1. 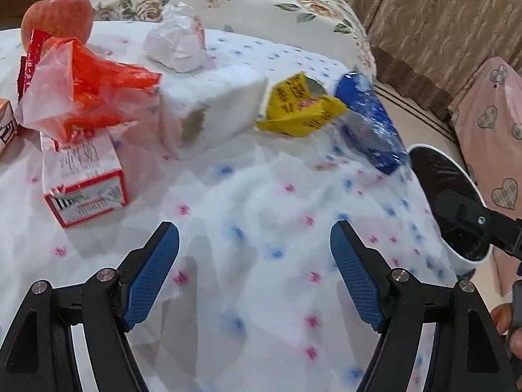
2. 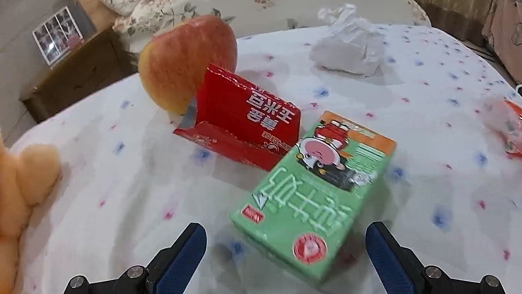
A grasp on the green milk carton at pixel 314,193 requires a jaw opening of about forty-six millimetres.
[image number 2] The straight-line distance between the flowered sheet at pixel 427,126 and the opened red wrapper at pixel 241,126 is one hundred forty-six millimetres.
